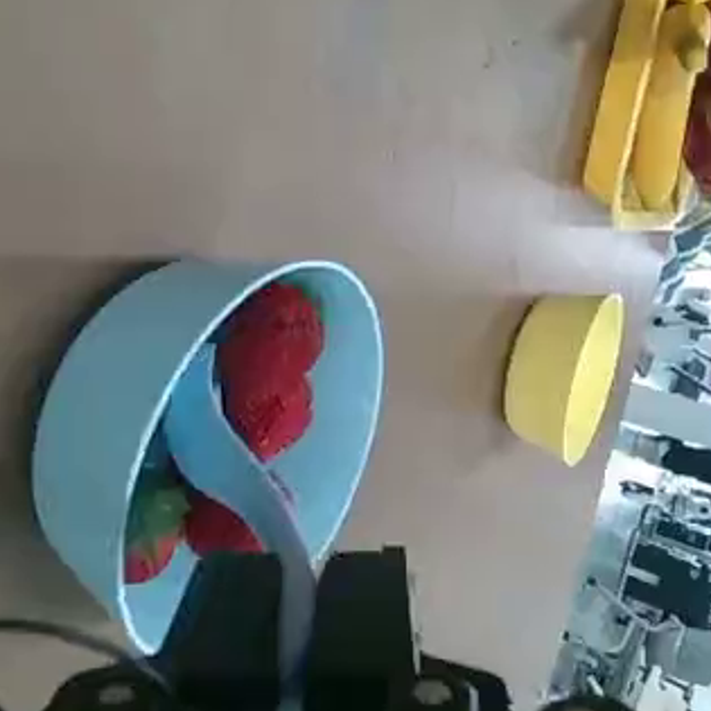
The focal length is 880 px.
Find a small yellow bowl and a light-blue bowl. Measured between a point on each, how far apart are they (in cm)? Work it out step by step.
Small yellow bowl: pixel (569, 335), depth: about 53.8 cm
Light-blue bowl: pixel (118, 373), depth: about 20.8 cm
Gap across the image: about 18.7 cm
Depth gap = 53.8 - 20.8 = 33.0 cm
Distance = sqrt(gap across the image^2 + depth gap^2) = sqrt(18.7^2 + 33.0^2) = 37.9 cm
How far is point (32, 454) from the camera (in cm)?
23.3
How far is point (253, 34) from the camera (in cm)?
26.8
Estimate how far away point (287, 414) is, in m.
0.26
